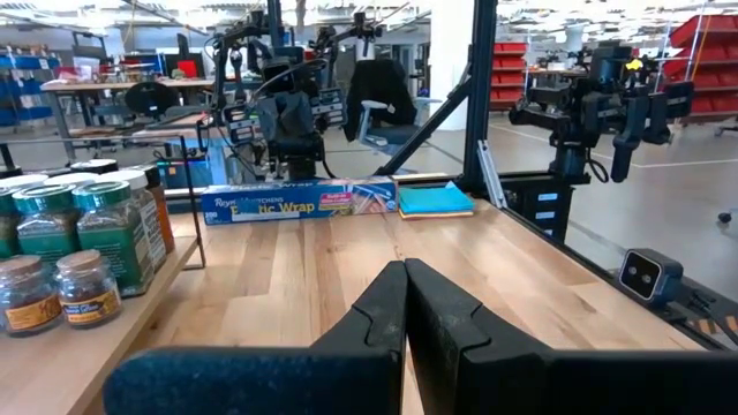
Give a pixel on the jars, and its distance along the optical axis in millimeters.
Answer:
(69,249), 328 millimeters

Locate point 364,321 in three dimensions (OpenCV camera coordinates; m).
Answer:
(-0.001, 0.020, 0.068)

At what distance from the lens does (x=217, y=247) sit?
56.3 centimetres

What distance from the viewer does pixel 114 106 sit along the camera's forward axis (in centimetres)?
423.1

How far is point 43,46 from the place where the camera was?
414.7cm

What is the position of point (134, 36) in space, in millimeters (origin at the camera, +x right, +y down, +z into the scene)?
(-2895, -2128, 4508)

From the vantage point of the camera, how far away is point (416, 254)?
52.8cm

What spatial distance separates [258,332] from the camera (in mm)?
371

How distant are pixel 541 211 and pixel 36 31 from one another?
562.0cm

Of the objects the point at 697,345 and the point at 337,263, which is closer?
the point at 697,345

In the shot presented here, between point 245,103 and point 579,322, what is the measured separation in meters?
0.536

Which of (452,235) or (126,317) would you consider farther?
(452,235)

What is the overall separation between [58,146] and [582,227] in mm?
5332

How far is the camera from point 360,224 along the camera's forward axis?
0.637 metres

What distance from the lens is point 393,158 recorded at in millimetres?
760

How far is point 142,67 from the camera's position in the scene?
167.72 inches

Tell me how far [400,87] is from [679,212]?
244.6 centimetres

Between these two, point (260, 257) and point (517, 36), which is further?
point (517, 36)
